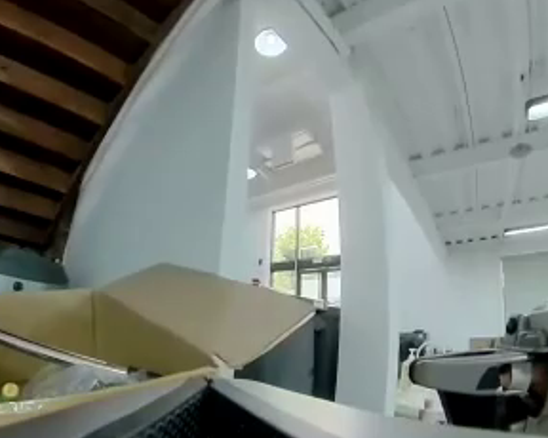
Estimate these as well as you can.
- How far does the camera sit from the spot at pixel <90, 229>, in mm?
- 1552 millimeters
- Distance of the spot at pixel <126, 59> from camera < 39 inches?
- No
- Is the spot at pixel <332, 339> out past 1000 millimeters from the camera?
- Yes
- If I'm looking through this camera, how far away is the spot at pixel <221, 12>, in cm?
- 127.6 centimeters
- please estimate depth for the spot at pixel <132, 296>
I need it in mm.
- 630 millimeters
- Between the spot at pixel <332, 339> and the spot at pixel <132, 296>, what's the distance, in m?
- 1.190 meters
